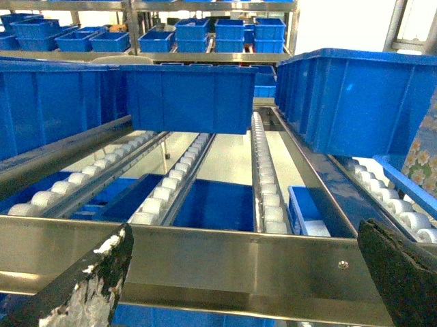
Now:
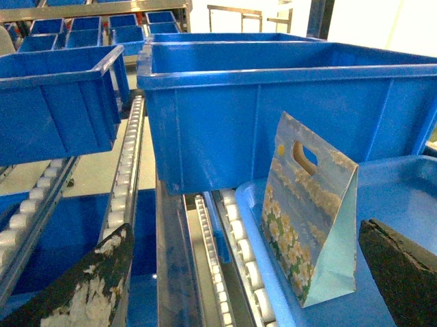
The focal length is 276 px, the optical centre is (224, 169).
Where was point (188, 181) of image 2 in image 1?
[333, 145]
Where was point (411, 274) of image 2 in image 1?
on the gripper
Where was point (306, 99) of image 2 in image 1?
out of view
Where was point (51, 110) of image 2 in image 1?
[215, 91]
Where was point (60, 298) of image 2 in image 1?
on the gripper
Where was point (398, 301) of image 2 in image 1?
on the gripper
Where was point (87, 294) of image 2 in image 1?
on the gripper
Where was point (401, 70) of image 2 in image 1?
out of view
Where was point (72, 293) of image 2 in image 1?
on the gripper
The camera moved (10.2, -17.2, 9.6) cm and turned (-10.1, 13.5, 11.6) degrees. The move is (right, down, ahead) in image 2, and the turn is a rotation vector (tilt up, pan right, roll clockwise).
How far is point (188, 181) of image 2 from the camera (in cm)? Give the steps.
In image 1: (333, 145)
Lens distortion: small
With the camera's turn undone = (333, 145) rotated by (10.1, -13.5, -11.6) degrees = (254, 83)
Shift in y = 83 - 181 = -98 px
Pixels from centre = 83 - 169 = -86 px
Depth = (focal length · move down - pixels from centre · move ahead) / shift = (276 · (-17.2) - (-86) · 9.6) / (-98) = (-4747.2 - (-825.6)) / (-98) = -3921.6 / (-98) = 40.0 cm
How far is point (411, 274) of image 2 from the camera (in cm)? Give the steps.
In image 1: it moves with the camera, so can't triangulate
Depth ≈ 7.5 cm
